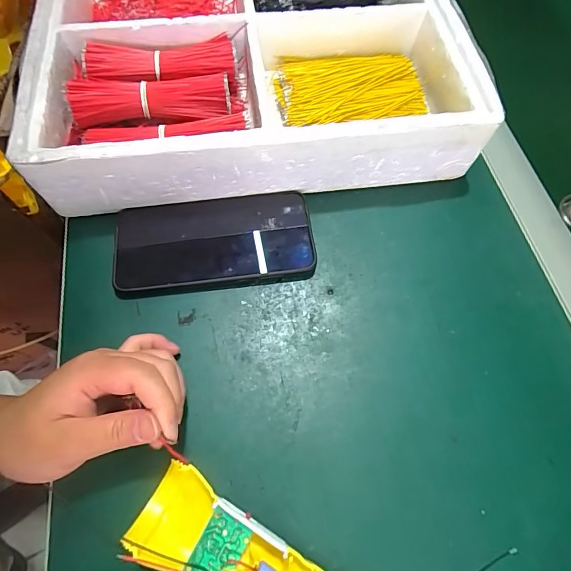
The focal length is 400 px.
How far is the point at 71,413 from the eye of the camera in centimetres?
23.9

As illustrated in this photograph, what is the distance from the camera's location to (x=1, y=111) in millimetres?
349

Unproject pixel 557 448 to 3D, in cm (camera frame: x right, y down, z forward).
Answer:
(19.0, 11.2, 29.4)

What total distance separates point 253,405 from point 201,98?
25.7 centimetres

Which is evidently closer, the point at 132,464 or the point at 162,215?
the point at 132,464

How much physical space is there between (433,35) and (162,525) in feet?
1.48

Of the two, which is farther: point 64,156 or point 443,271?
point 443,271

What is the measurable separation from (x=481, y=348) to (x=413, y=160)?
0.16m

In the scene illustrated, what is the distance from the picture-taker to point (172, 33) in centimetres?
35.2

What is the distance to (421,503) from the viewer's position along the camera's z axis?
0.28 metres

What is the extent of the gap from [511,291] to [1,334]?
2.239 feet

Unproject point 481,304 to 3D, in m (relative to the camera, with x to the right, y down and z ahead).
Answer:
(0.163, 0.014, 0.339)

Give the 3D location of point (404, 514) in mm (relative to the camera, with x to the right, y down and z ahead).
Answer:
(79, 149, 282)

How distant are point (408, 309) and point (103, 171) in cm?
26.5

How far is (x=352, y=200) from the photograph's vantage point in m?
0.37

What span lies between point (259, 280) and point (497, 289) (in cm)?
20.3

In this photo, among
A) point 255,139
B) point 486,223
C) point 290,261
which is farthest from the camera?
point 486,223

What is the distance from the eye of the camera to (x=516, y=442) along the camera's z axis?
0.30 meters

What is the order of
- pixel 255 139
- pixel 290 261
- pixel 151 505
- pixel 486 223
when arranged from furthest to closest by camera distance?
pixel 486 223 > pixel 290 261 > pixel 255 139 > pixel 151 505

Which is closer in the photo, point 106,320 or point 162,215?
point 106,320

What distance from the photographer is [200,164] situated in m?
0.30

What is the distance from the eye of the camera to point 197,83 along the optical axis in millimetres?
335

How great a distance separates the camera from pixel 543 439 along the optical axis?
298mm
